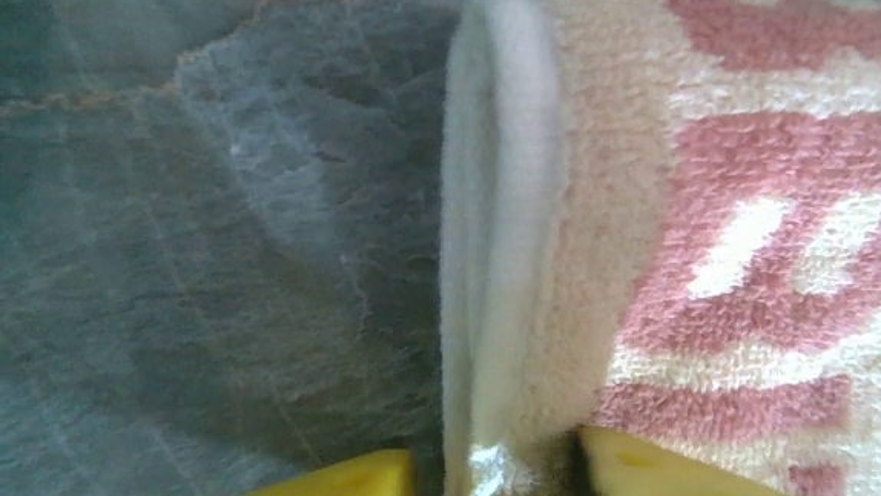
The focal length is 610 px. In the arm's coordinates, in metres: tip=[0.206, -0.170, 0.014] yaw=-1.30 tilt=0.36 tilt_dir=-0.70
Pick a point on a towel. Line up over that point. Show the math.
Towel: at (711, 248)
Going straight down, the gripper lands at: (491, 461)
Error right in the picture ≈ 0.032 m
Error up in the picture ≈ 0.033 m
Picture right, in the arm's axes = (cos(yaw), sin(yaw)) = (cos(-1.30), sin(-1.30)) = (0.267, -0.964)
Picture up, in the arm's axes = (-sin(yaw), cos(yaw)) = (0.964, 0.267)
Move = error right * picture right + error up * picture up = 0.032 * (0.267, -0.964) + 0.033 * (0.964, 0.267) = (0.040, -0.022) m
Goal = tip + move = (0.206, -0.170) + (0.040, -0.022) = (0.246, -0.192) m
Length of the move = sqrt(0.040^2 + (-0.022)^2) = 0.046 m
Lined up before the move (within 0.02 m)? 0.046 >= 0.02, so no
